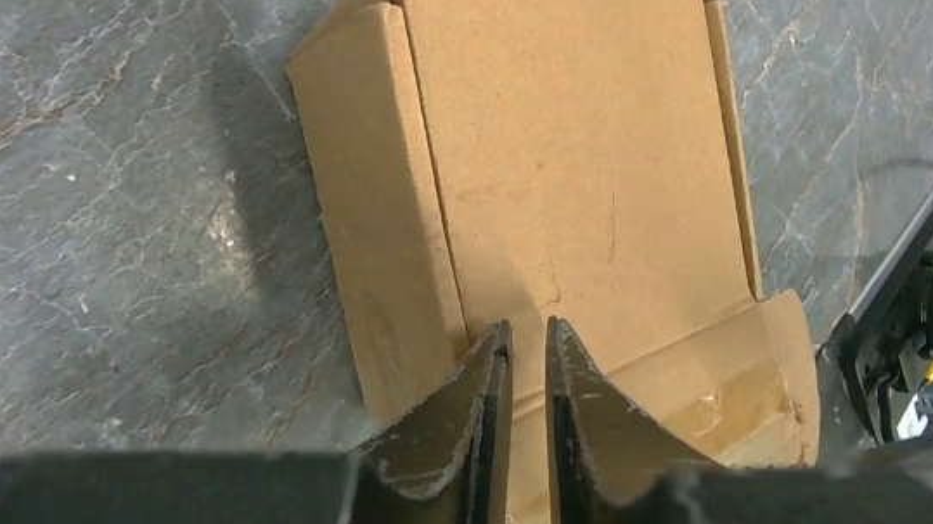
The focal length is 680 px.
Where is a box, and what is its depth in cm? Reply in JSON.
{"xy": [521, 125], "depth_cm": 15.4}
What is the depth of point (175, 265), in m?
0.164
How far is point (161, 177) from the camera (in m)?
0.162
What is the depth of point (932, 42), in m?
0.459
